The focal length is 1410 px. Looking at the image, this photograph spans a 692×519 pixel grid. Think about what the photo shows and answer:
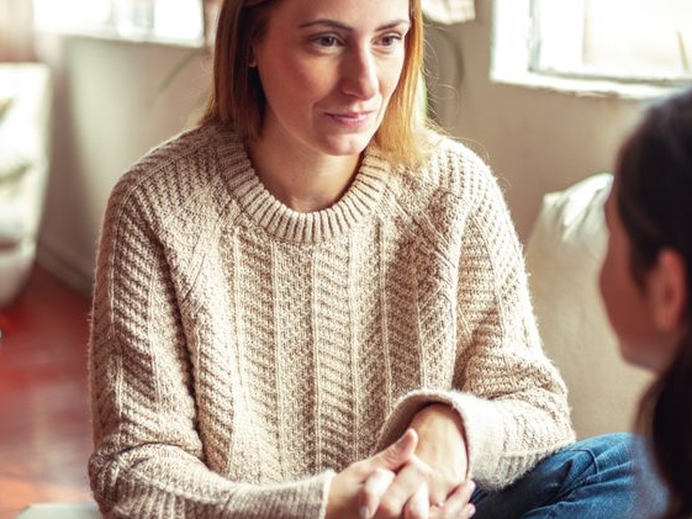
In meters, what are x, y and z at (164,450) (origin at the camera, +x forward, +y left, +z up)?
(1.58, 0.20, -0.22)

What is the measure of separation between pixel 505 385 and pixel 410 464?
268 mm

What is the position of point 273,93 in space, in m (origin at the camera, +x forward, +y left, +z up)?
(1.67, 0.09, 0.20)

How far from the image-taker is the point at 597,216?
199 centimetres

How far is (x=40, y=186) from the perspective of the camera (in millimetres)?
4746

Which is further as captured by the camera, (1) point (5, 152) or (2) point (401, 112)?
(1) point (5, 152)

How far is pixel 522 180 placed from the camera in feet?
8.47

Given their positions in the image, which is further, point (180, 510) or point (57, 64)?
point (57, 64)

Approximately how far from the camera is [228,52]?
172 centimetres

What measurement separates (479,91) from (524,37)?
13 cm

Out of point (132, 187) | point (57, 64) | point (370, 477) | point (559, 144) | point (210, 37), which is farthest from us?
point (57, 64)

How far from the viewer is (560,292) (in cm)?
203

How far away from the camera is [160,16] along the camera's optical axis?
15.2ft

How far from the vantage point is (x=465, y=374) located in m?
1.74

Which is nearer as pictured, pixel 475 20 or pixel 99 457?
pixel 99 457

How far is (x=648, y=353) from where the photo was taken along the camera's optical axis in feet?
3.26

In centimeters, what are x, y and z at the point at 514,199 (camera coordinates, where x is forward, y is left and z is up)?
(263, -31, 11)

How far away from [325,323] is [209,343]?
157 millimetres

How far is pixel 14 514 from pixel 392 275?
1.42m

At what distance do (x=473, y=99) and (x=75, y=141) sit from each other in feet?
9.65

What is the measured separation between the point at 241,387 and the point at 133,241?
8.6 inches

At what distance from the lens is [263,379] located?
1719 millimetres

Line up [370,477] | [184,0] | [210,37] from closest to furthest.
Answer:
[370,477]
[210,37]
[184,0]
